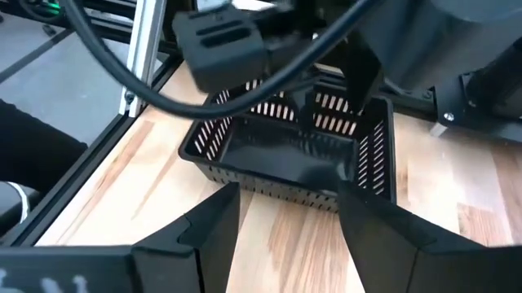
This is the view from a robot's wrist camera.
Question: Along the direction of approach, how far does the black basket seen at <294, 150> lie ahead of the tips?
Answer: 15.7 cm

Question: Align with the black basket seen at <294, 150>: left or right?
Answer: right

